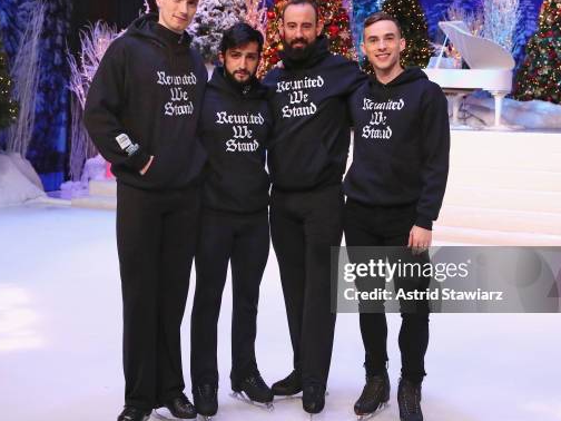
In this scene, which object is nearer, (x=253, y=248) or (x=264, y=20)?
(x=253, y=248)

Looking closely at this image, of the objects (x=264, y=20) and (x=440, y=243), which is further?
(x=264, y=20)

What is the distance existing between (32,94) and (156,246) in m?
7.45

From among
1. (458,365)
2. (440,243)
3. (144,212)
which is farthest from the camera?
(440,243)

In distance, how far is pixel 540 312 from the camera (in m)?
4.56

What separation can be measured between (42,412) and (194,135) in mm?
1111

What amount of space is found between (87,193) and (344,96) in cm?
721

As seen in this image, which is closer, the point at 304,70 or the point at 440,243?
the point at 304,70

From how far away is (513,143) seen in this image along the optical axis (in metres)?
7.97

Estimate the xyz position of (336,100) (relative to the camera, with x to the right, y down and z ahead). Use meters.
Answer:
(0.19, -0.37, 2.88)

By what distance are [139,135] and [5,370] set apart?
1332 mm

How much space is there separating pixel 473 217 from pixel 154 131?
14.9 ft

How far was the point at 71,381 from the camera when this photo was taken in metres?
3.27

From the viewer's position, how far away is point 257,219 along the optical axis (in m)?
2.90

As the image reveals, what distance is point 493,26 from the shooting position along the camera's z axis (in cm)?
1260

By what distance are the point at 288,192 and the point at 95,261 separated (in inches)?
121

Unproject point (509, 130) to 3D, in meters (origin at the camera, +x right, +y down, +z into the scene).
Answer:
(2.74, -0.95, 10.12)

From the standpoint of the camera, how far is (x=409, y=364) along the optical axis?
2.91 m

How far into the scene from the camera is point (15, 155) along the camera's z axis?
30.3 ft

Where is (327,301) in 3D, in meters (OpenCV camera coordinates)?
(0.16, 0.31, 2.91)

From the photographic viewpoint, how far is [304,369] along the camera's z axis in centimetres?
294

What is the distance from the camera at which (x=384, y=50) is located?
9.16ft

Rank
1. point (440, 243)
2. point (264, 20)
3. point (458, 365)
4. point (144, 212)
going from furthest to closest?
point (264, 20) > point (440, 243) > point (458, 365) > point (144, 212)
